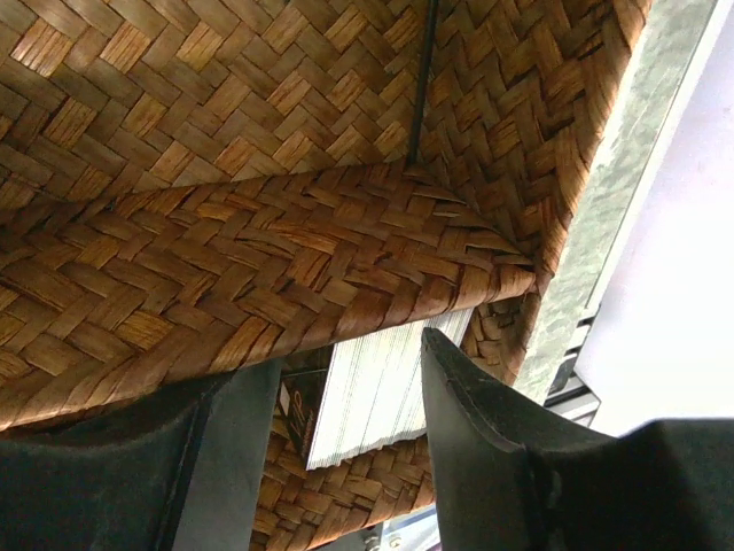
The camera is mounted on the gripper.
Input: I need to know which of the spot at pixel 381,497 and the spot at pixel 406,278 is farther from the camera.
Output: spot at pixel 381,497
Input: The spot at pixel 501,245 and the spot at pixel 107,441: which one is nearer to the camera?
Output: spot at pixel 107,441
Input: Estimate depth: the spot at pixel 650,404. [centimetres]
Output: 34.8
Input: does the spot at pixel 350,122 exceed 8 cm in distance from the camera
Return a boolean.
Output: true
